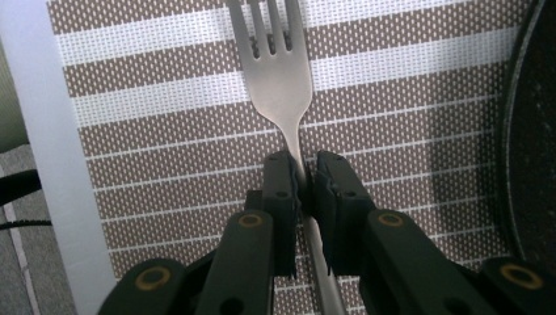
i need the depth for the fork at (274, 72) Approx. 10.3 centimeters
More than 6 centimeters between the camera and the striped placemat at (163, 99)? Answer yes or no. Yes
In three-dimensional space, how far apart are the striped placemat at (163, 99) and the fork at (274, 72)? Approx. 4.3 centimeters
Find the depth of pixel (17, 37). Approx. 10.3 centimeters
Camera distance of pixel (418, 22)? Approx. 10.2 centimeters
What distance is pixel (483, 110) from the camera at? Approx. 10.6 centimeters
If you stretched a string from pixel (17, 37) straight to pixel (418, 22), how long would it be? Approx. 14.5 centimeters
